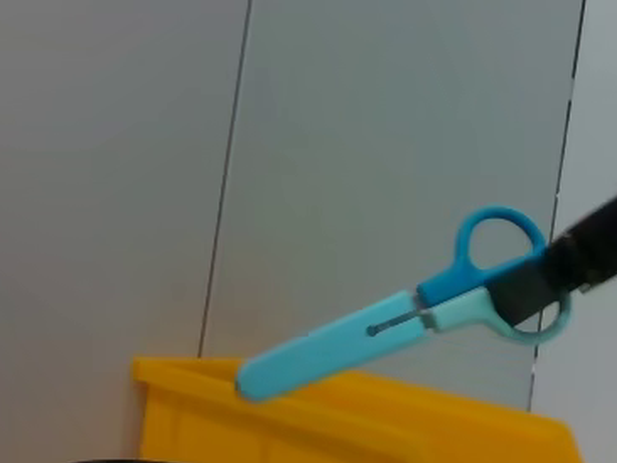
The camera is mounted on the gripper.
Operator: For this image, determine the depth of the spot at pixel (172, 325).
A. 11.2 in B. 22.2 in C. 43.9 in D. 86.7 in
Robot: B
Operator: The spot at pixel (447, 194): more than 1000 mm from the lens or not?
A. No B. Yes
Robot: A
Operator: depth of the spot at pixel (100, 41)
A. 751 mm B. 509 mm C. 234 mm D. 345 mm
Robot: B
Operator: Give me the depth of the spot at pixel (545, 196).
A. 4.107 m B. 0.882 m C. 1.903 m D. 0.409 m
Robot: B
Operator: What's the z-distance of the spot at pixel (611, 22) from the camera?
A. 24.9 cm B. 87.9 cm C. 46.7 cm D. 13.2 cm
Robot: B
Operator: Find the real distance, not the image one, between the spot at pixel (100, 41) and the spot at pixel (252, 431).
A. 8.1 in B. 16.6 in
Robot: A
